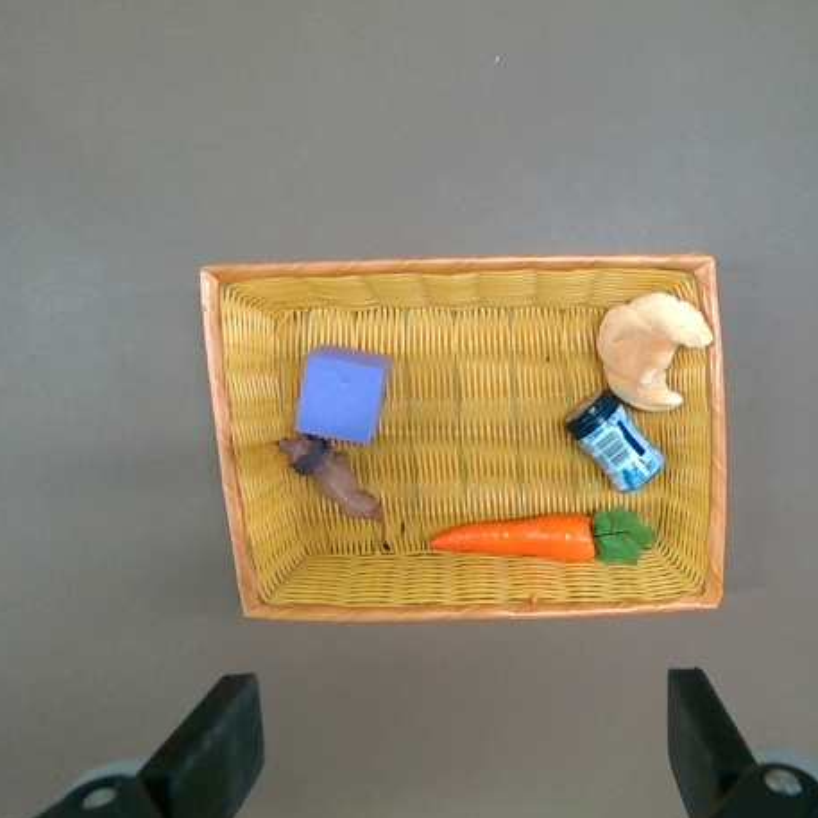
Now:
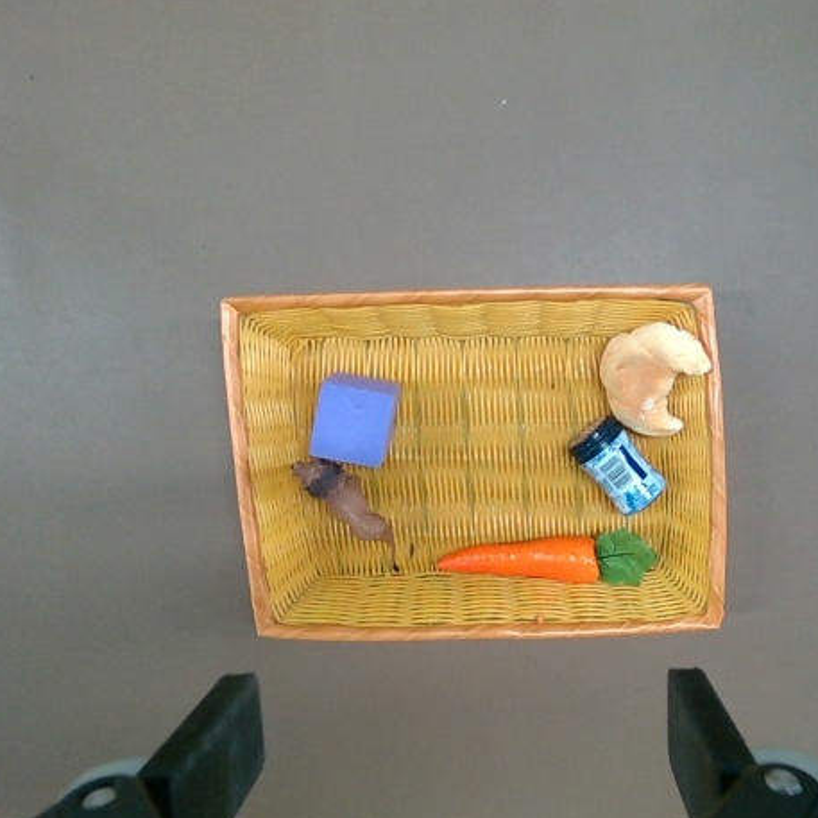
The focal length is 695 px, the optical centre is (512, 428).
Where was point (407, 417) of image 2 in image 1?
[397, 392]
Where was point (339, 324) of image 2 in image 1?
[325, 294]
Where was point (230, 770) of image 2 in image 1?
on the gripper
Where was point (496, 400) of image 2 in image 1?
[489, 373]
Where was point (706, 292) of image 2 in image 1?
[708, 261]
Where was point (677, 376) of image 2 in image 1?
[677, 349]
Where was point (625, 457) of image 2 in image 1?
[623, 433]
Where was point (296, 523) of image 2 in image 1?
[282, 501]
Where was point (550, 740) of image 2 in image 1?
[544, 719]
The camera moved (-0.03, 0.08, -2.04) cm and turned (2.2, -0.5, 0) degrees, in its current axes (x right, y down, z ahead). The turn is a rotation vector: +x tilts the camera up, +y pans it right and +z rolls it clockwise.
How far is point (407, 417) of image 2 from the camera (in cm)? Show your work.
Same point in image 1: (397, 392)
Lens distortion: small
Without the rotation = (397, 392) rotated by (-2.2, 0.5, 0) degrees = (403, 419)
Disparity in x = 403 - 407 = -4 px, too small to triangulate
Depth ~ 61.8 cm
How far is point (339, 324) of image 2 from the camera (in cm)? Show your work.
Same point in image 1: (325, 294)
Lens distortion: small
Without the rotation = (325, 294) rotated by (-2.2, 0.5, 0) degrees = (333, 322)
Disparity in x = 333 - 339 = -6 px, too small to triangulate
Depth ~ 57.6 cm
